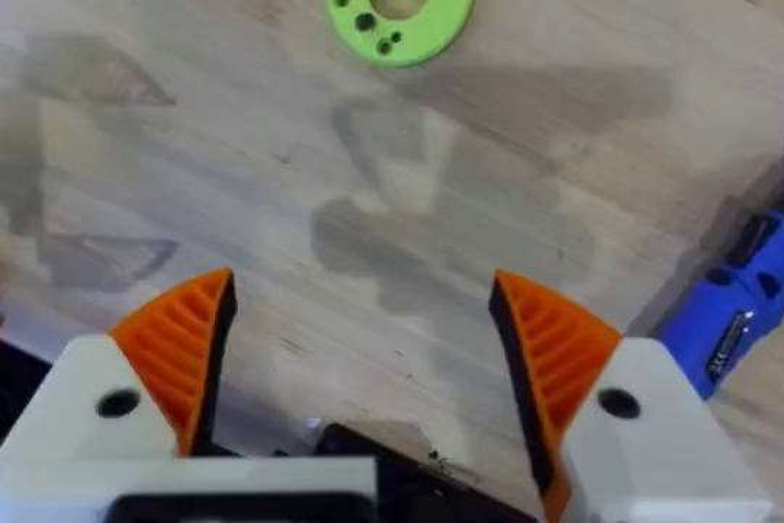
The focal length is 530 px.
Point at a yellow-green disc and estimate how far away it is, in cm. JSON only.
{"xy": [399, 22], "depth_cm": 31.9}
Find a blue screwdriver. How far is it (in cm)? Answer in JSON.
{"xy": [741, 297], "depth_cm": 32.7}
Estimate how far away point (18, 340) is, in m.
0.435
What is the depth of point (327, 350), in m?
0.409
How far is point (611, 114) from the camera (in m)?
0.339
